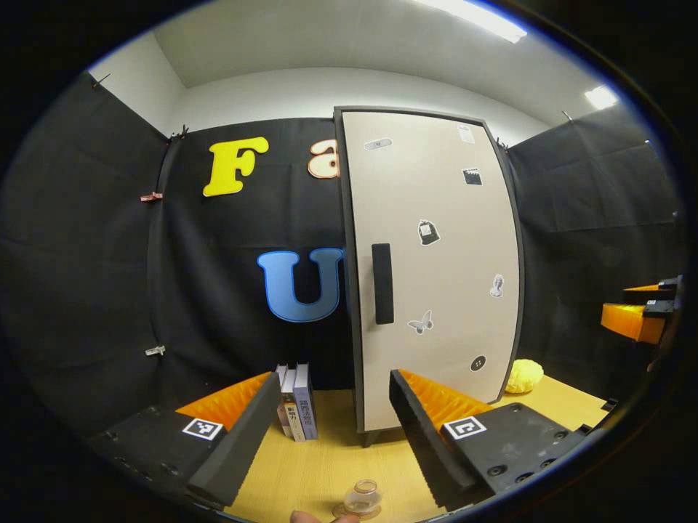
### Give me the depth of the spot at pixel x=454, y=261. Use a full sentence.
In this image, the depth of the spot at pixel x=454, y=261 is roughly 0.398 meters.

### Give me the depth of the tall beige cabinet seen at x=429, y=269. Use a full sentence.
In this image, the depth of the tall beige cabinet seen at x=429, y=269 is roughly 0.398 meters.

### Give me the depth of the dark vertical handle seen at x=382, y=282. Use a full sentence.
In this image, the depth of the dark vertical handle seen at x=382, y=282 is roughly 0.368 meters.

### Give me the depth of the spot at pixel x=186, y=317. Use a full sentence.
In this image, the depth of the spot at pixel x=186, y=317 is roughly 0.758 meters.

### Give me the depth of the spot at pixel x=410, y=260. Use a full sentence.
In this image, the depth of the spot at pixel x=410, y=260 is roughly 0.398 meters.

### Give me the depth of the spot at pixel x=362, y=216. Use a full sentence.
In this image, the depth of the spot at pixel x=362, y=216 is roughly 0.403 meters.

### Of the spot at pixel x=476, y=200 and the spot at pixel x=168, y=371, which sits deeper in the scene? Use a full sentence.
Between the spot at pixel x=476, y=200 and the spot at pixel x=168, y=371, the one lying at greater depth is the spot at pixel x=168, y=371.

